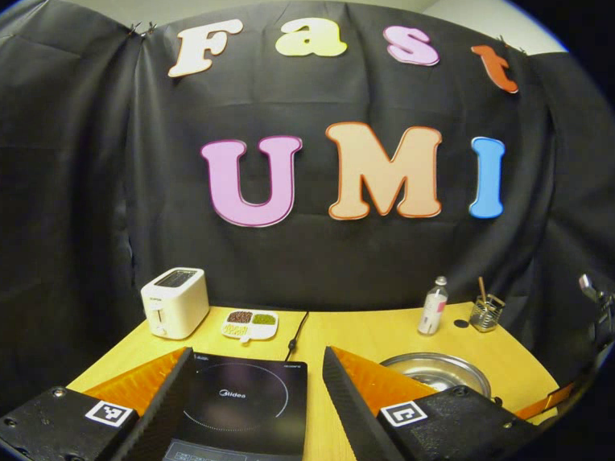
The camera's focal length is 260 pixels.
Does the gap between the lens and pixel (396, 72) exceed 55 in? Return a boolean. false
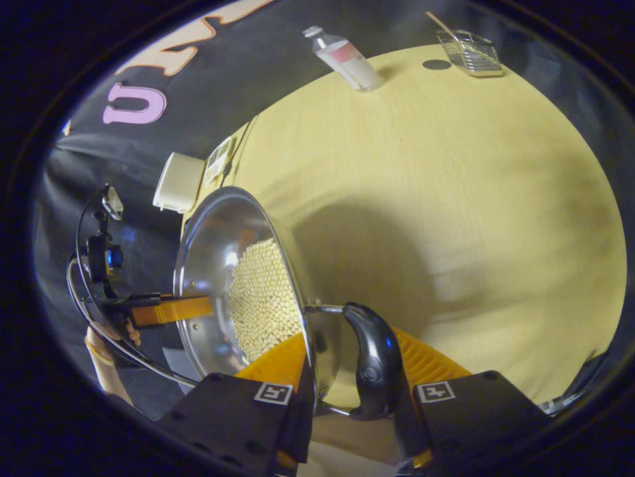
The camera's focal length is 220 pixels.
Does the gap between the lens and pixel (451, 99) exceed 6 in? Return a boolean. true
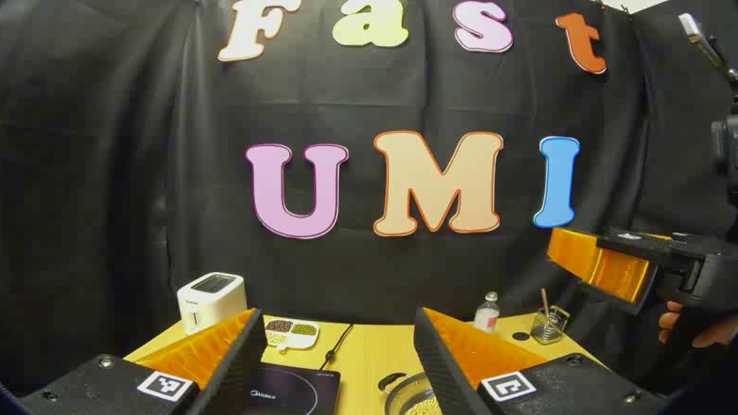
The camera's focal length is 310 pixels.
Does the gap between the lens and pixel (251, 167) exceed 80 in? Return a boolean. false
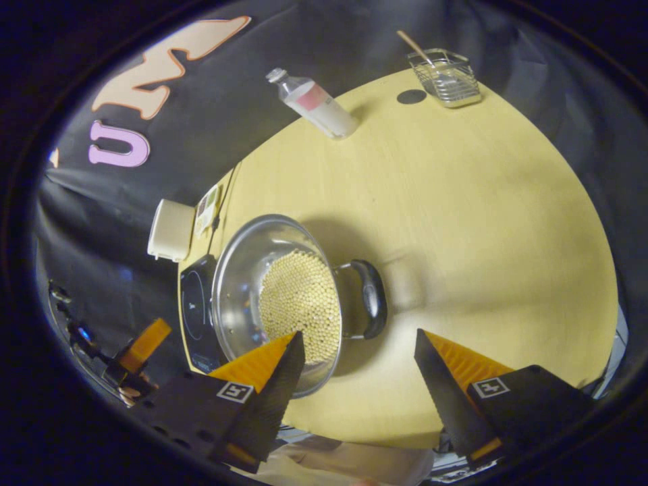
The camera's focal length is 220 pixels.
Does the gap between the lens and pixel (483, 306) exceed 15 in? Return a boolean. false
